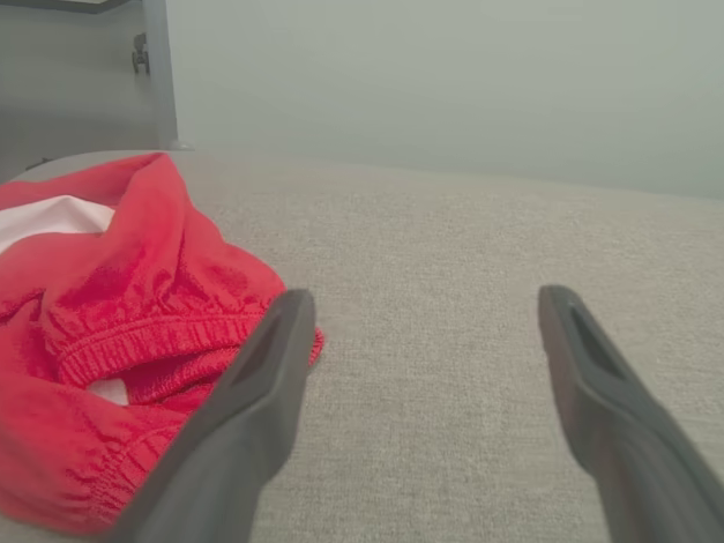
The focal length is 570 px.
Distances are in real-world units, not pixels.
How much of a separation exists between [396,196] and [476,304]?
0.151 metres

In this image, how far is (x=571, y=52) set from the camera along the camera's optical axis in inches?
27.94

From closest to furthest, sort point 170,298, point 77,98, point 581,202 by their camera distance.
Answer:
point 170,298, point 581,202, point 77,98

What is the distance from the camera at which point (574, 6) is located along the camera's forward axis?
0.678 meters

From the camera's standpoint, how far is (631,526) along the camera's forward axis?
0.210 ft

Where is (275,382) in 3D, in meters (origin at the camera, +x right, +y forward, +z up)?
(-0.012, 0.082, -0.016)

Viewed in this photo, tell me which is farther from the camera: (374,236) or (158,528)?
(374,236)

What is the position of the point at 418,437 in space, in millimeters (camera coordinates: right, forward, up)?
(24, 242, -71)

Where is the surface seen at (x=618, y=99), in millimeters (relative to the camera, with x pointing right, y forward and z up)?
(350, 738, 236)

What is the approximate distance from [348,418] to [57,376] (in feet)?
0.370

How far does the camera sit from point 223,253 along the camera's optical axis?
284mm

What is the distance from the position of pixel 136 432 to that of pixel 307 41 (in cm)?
63.8

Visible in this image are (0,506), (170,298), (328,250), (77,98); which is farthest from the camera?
(77,98)

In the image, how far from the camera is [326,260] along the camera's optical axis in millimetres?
347

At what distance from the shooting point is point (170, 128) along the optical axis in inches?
32.39

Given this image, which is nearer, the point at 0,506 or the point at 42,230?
the point at 0,506

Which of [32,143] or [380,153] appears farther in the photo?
[32,143]

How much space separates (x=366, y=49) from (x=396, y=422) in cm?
59.9

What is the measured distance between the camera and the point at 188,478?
0.226ft

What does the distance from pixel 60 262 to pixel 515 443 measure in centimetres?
22.3

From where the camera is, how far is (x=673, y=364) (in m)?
0.282

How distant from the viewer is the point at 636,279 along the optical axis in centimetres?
34.8

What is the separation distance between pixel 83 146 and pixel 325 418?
147.3cm
